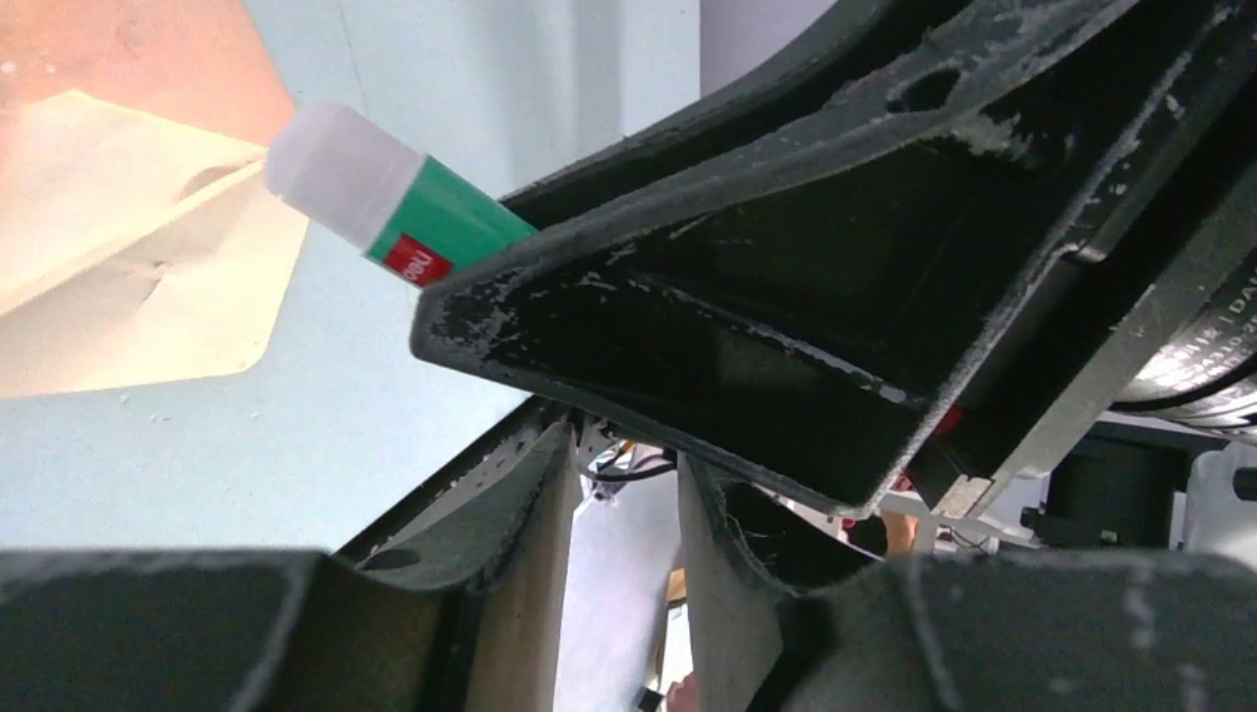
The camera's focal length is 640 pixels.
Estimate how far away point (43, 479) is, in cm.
22.0
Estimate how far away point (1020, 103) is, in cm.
8.0
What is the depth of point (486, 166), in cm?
39.5
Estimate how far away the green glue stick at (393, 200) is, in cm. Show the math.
Actual span ≈ 1.8 cm
Edge pixels: (361, 249), (425, 154)
Apparent span = √((425 - 361)² + (249 - 154)²) = 115 px
Distance from the camera = focal length · actual span / apparent span = 640 · 1.8 / 115 = 10.0 cm
